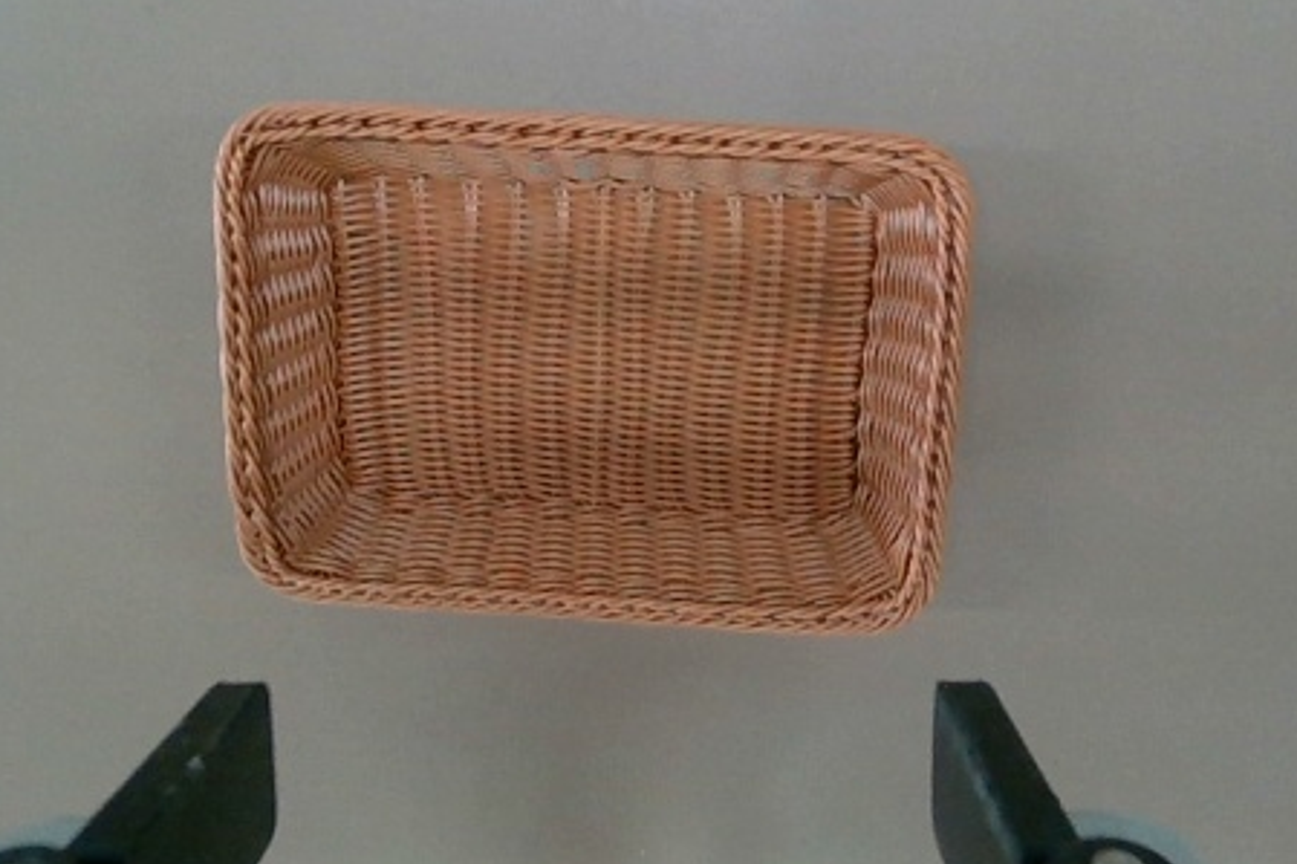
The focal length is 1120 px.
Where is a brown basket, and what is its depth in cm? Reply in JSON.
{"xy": [561, 365], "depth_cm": 57.9}
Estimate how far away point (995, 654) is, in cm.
61.5
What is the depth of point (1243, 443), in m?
0.58
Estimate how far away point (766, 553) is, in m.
0.57
